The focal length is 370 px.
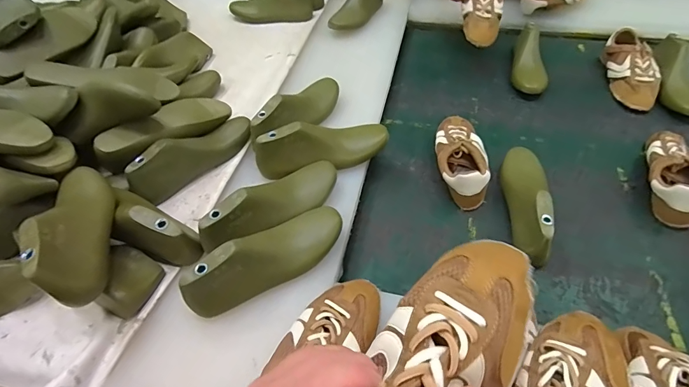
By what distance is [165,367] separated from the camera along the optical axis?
472 mm

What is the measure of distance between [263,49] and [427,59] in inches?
16.98

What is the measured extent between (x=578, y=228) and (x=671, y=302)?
154 millimetres

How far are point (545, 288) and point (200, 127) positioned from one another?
63.5 cm

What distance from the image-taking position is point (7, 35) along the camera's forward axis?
0.674m

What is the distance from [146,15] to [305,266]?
2.593 feet

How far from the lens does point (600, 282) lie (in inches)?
22.01

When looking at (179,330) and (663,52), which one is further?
(663,52)

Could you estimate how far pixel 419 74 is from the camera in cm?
95.1

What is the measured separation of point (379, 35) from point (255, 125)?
19.91 inches

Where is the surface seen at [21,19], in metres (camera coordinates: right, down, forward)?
(-0.582, -0.314, 0.670)

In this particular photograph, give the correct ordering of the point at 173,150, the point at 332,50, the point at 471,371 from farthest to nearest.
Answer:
1. the point at 332,50
2. the point at 173,150
3. the point at 471,371

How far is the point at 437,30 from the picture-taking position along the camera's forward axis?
41.09 inches

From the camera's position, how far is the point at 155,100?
0.611 metres

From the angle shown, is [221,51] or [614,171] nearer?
[614,171]

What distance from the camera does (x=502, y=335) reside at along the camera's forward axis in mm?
237

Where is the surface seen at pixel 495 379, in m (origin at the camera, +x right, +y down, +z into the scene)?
(0.099, 0.121, 0.242)

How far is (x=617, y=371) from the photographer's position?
0.358 m

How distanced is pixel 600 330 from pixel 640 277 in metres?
0.254

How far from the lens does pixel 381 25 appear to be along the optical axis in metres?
1.015

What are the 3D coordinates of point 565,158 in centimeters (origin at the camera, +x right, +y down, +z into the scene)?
(43.6, -6.8, 73.1)

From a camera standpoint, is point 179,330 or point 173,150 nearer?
point 179,330

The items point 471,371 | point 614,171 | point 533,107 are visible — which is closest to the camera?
point 471,371
